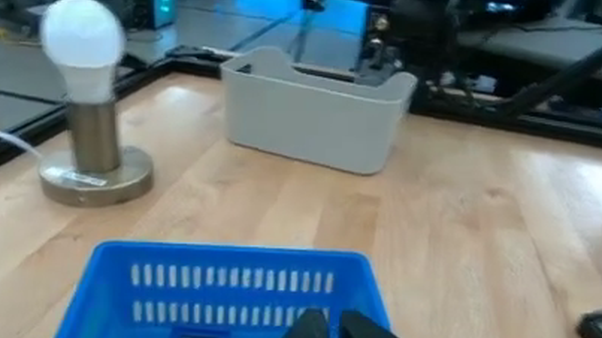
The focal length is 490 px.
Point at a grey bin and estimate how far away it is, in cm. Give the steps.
Location: (306, 117)
Opposite edges: (227, 93), (398, 126)
Apparent size = sqrt((398 - 227)^2 + (126 - 93)^2) = 174 px
Real size ≈ 18.2 cm
Distance from the camera = focal length * real size / apparent size = 490 * 18.2 / 174 = 51.3 cm
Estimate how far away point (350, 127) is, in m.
0.48
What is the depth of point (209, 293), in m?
0.29
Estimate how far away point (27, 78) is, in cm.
310.2
